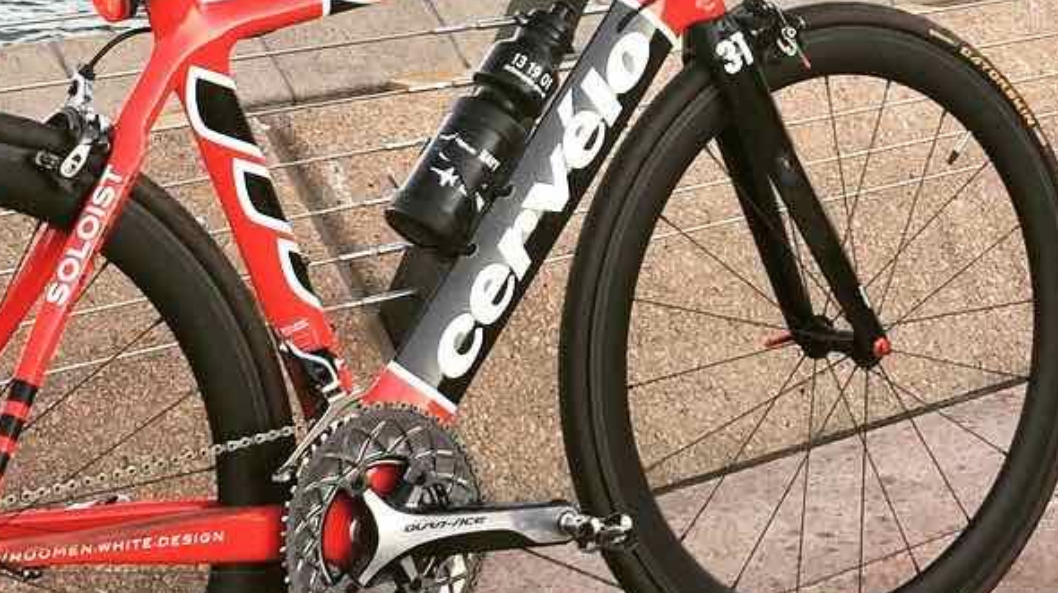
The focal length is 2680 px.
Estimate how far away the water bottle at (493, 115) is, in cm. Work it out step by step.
Opposite edges: (559, 3), (414, 247)
Physical span ~ 25.3 cm
Apparent span = sqrt((559 - 414)**2 + (247 - 3)**2) = 284 px
Depth = focal length * physical span / apparent span = 2680 * 25.3 / 284 = 238.7 cm
